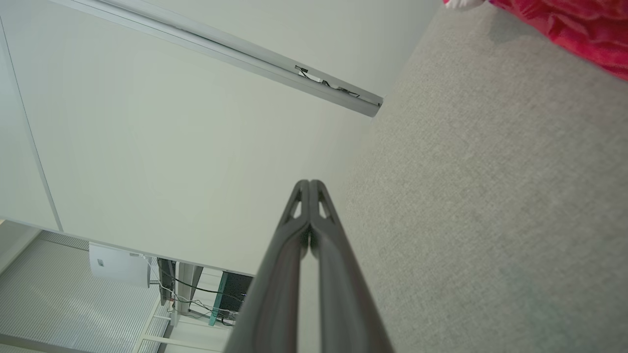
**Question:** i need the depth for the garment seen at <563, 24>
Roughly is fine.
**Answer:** 129 mm.

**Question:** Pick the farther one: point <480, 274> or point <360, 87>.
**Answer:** Point <360, 87>.

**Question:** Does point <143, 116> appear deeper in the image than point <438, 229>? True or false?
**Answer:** True.

